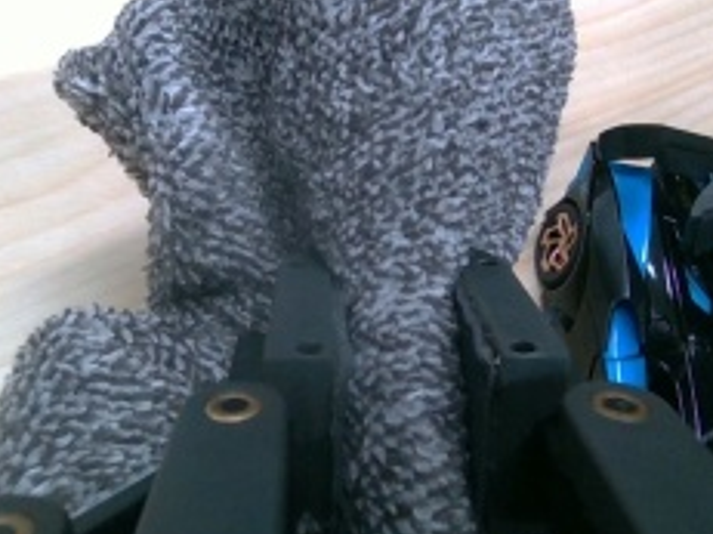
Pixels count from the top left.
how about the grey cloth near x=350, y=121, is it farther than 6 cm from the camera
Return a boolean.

true

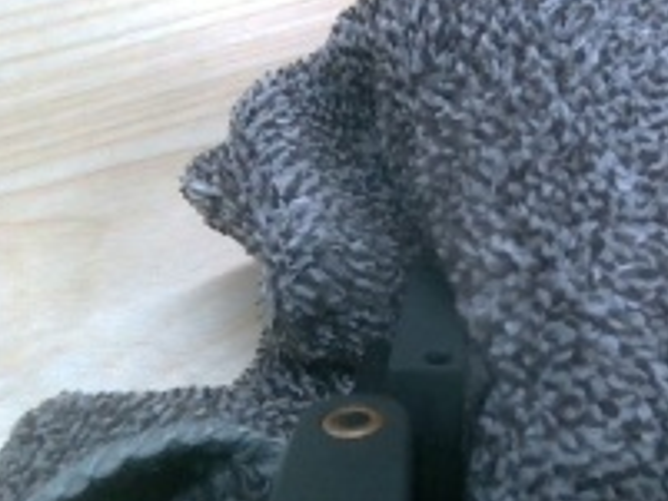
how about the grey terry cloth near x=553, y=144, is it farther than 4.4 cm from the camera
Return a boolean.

true

